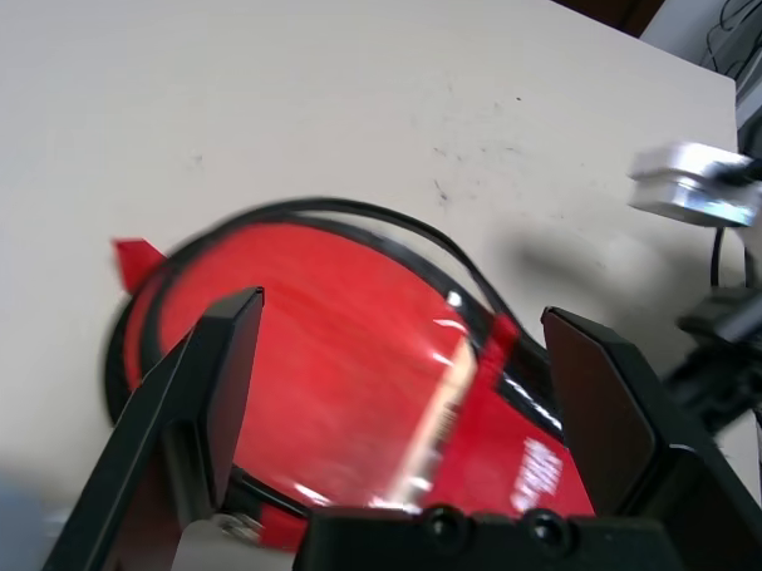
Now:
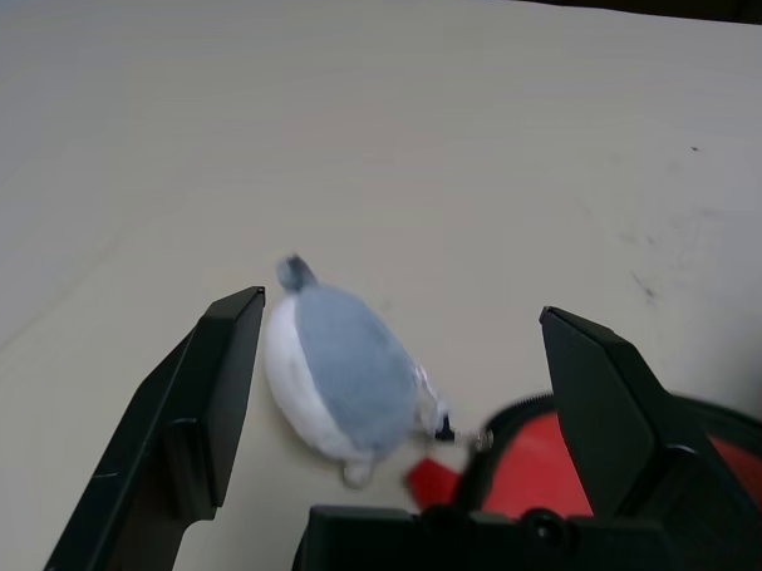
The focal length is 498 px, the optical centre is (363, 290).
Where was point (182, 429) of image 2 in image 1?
on the gripper
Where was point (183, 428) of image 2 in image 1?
on the gripper
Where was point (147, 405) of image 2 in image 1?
on the gripper
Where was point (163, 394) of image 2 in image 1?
on the gripper
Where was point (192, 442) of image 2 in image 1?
on the gripper
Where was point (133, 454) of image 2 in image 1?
on the gripper
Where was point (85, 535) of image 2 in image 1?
on the gripper
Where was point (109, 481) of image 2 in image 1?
on the gripper
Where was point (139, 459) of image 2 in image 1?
on the gripper
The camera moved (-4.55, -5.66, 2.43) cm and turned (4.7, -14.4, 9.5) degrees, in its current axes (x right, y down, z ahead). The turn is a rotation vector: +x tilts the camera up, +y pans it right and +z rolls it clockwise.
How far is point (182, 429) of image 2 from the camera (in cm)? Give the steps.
Same point in image 1: it moves with the camera, so can't triangulate
Estimated depth ~ 7.8 cm
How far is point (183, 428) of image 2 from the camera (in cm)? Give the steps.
Same point in image 1: it moves with the camera, so can't triangulate
Estimated depth ~ 7.8 cm
